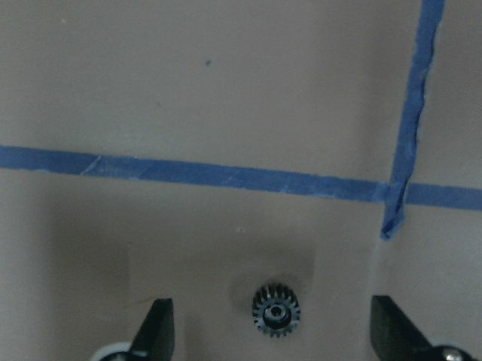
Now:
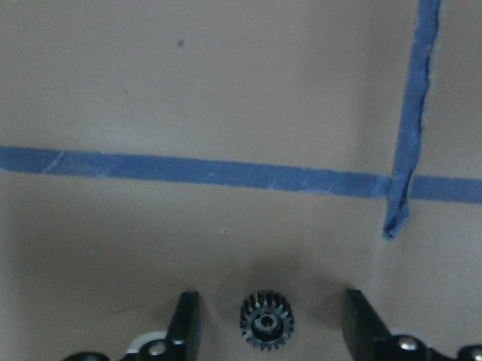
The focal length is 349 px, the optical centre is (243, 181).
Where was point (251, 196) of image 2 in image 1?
[265, 199]
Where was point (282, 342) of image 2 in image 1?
[290, 330]
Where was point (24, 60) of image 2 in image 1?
[68, 75]
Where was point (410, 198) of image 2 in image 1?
[405, 203]
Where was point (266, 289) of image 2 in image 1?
[275, 283]
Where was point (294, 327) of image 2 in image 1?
[300, 316]
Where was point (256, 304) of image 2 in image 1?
[267, 295]
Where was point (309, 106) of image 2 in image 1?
[318, 120]
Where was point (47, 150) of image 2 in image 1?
[86, 154]
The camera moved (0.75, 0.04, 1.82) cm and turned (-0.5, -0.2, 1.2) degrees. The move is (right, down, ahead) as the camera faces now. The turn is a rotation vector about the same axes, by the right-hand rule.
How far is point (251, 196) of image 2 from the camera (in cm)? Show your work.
In image 1: (265, 199)
Lens distortion: small
With the camera's turn undone = (265, 199) rotated by (0.5, 0.2, -1.2) degrees = (267, 195)
Disparity in x = 267 - 251 = 16 px
Pixels from centre = 267 - 243 = 24 px
Depth = (focal length * move right - pixels from centre * move ahead) / disparity = (349 * 0.75 - 24 * 1.82) / 16 = (261.75 - 43.68) / 16 = 218.07 / 16 = 13.6 cm
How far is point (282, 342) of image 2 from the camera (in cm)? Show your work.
In image 1: (290, 330)
Lens distortion: small
With the camera's turn undone = (290, 330) rotated by (0.5, 0.2, -1.2) degrees = (294, 325)
Disparity in y = 325 - 342 = -17 px
Pixels from centre = 325 - 181 = 144 px
Depth = (focal length * move down - pixels from centre * move ahead) / disparity = (349 * 0.04 - 144 * 1.82) / (-17) = (13.96 - 262.08) / (-17) = -248.12 / (-17) = 14.6 cm
